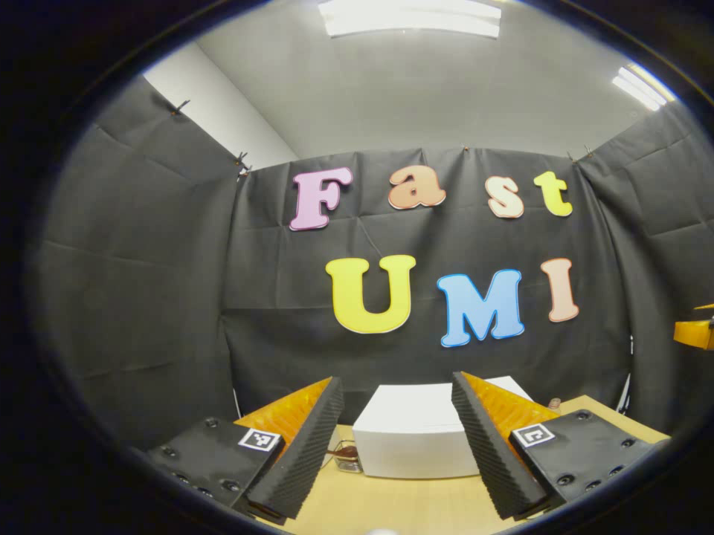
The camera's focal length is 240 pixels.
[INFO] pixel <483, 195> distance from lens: 93.6cm
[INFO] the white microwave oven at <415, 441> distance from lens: 36.5cm
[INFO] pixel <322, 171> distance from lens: 111.6cm
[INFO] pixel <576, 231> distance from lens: 78.5cm
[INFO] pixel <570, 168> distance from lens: 86.9cm
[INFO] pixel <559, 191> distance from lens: 86.1cm
